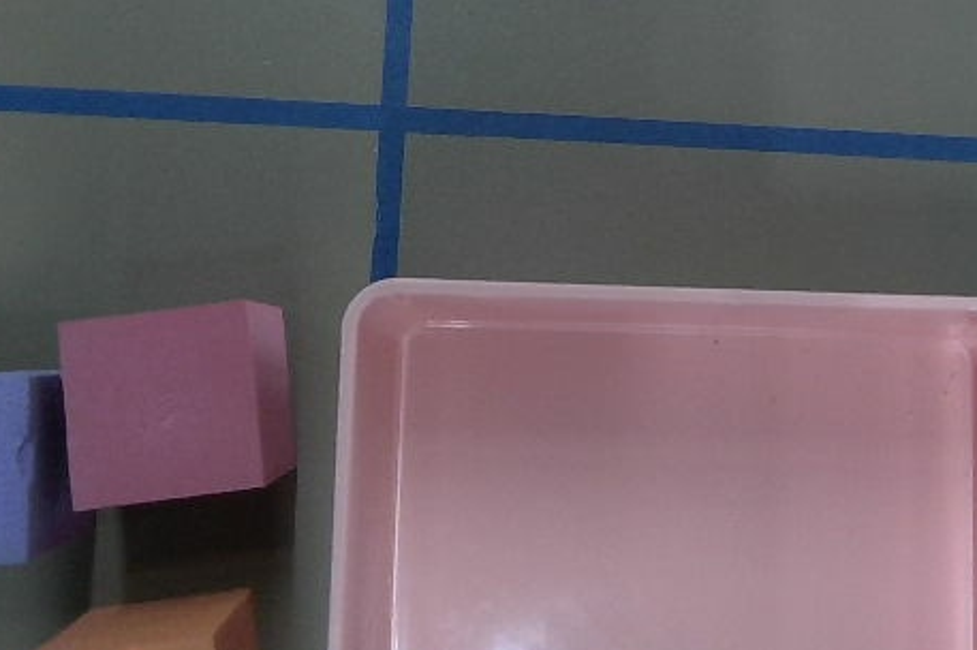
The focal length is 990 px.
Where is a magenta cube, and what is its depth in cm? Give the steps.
Location: (174, 394)
Edge pixels: (67, 416), (290, 389)
Size in the image = √((290 - 67)² + (416 - 389)²) = 225 px
True size ≈ 7.4 cm
Distance from the camera = focal length × true size / size in the image = 990 × 7.4 / 225 = 32.6 cm
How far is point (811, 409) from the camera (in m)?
0.379
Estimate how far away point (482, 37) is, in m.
0.384
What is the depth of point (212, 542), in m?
0.366
